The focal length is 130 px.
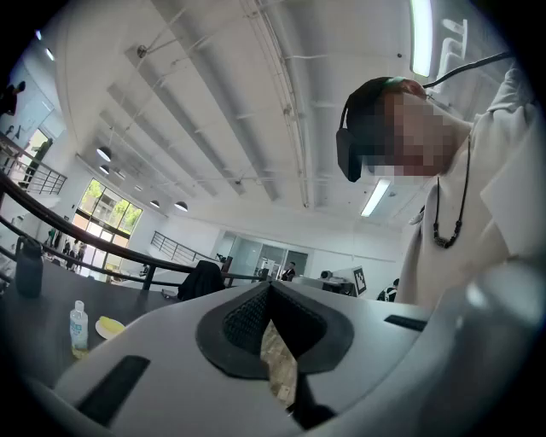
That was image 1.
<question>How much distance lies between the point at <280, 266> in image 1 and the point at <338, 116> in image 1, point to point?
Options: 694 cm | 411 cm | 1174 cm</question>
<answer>411 cm</answer>
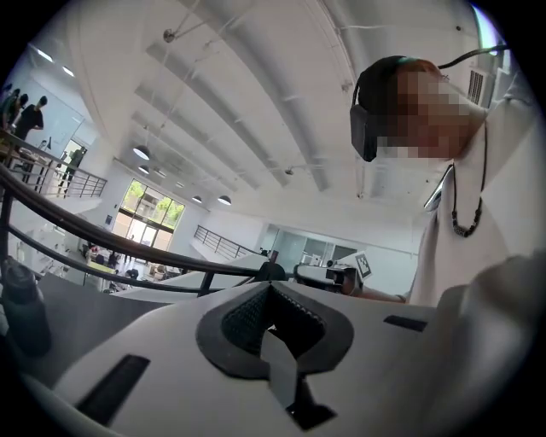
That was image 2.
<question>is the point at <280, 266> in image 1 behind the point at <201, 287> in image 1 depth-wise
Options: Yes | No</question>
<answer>Yes</answer>
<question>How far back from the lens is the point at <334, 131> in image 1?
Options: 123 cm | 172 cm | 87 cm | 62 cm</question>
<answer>172 cm</answer>
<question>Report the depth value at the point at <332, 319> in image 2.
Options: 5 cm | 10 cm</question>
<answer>5 cm</answer>
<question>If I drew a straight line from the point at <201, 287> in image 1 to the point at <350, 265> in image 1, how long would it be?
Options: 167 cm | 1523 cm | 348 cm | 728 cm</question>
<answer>348 cm</answer>
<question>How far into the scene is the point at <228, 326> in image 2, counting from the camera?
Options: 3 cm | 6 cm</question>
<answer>6 cm</answer>
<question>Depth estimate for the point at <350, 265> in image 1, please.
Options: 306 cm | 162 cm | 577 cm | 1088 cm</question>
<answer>306 cm</answer>
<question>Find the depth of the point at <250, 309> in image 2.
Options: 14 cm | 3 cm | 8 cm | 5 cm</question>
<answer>8 cm</answer>
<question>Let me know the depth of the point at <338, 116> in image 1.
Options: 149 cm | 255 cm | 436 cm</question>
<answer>149 cm</answer>
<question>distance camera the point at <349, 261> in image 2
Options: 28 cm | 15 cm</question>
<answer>28 cm</answer>
